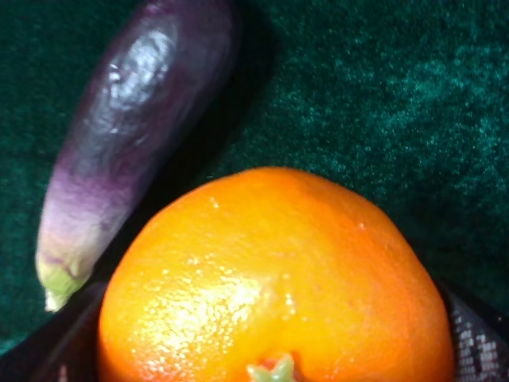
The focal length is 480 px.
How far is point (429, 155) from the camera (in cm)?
21.5
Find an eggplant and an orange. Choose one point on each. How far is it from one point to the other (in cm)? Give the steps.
Eggplant: at (161, 71), depth ≈ 17.5 cm
Orange: at (271, 264), depth ≈ 8.1 cm
Difference in the image plane ≈ 6.7 cm
Depth difference = 17.5 - 8.1 = 9.4 cm
Straight-line distance = √(difference in the image plane² + depth difference²) = √(6.7² + 9.4²) = 11.5 cm
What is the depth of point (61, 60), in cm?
21.8
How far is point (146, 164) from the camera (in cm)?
19.2
